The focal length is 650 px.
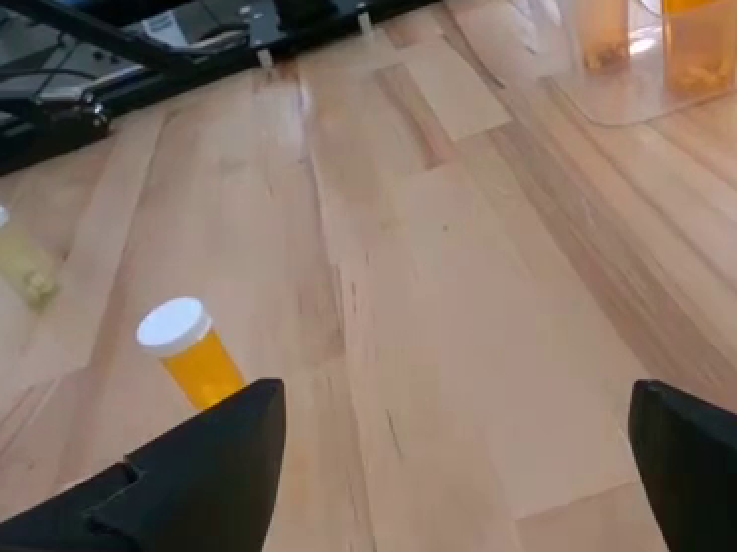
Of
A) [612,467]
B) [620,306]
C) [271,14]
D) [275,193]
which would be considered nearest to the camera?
[612,467]

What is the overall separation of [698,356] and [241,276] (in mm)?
241

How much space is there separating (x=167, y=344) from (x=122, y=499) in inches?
7.06

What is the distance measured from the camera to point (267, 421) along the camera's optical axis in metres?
0.095

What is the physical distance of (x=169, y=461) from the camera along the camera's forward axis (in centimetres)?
7.5

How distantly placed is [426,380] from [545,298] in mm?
64

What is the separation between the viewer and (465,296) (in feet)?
0.972

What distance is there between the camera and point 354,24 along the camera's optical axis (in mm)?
665

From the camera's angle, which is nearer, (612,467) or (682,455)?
(682,455)

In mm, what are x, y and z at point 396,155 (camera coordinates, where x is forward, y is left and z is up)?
(427, -19, 79)

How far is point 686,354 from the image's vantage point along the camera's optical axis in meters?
0.231

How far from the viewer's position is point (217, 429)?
0.085 metres

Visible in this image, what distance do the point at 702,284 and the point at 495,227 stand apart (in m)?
0.107

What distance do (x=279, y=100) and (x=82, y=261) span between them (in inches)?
8.87

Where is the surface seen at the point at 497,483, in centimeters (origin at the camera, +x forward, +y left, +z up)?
(21.6, -4.4, -7.1)

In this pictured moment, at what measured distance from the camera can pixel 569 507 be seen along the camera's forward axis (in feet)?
0.658

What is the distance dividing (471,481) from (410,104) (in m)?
0.330

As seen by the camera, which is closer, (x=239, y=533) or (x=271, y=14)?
(x=239, y=533)

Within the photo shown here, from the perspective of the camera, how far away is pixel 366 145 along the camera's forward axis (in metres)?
0.452

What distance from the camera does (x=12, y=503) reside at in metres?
0.285

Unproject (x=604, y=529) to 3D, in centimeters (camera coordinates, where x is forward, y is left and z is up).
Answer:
(19.1, -7.3, -7.8)

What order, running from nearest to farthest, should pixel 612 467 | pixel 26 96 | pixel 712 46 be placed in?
pixel 612 467
pixel 712 46
pixel 26 96

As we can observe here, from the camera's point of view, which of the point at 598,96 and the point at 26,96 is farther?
the point at 26,96
